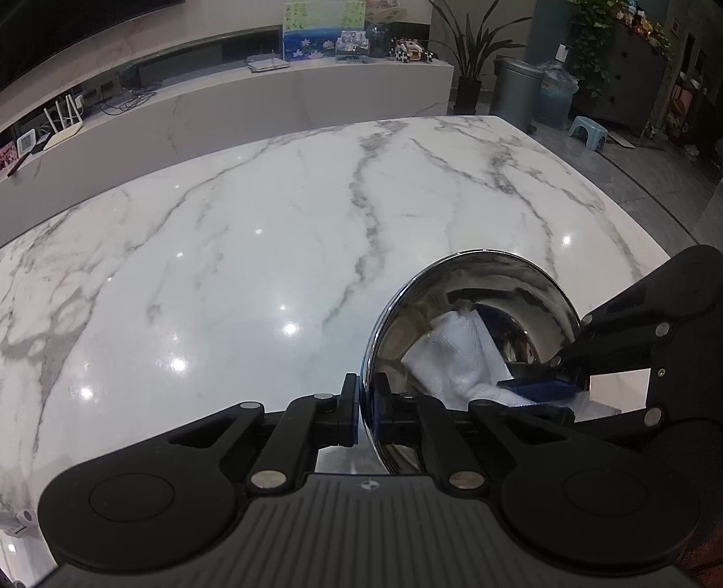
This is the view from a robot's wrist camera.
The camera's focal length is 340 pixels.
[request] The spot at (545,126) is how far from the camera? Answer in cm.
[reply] 171.3 cm, roughly.
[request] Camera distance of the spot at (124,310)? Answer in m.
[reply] The depth is 0.246 m.
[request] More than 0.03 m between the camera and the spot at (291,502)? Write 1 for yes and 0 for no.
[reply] 1
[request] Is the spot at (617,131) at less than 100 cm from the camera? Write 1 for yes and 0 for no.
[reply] 0
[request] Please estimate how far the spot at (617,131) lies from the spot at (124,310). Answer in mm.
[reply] I get 3240 mm.
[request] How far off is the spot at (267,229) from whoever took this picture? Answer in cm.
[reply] It's about 31.7 cm away.
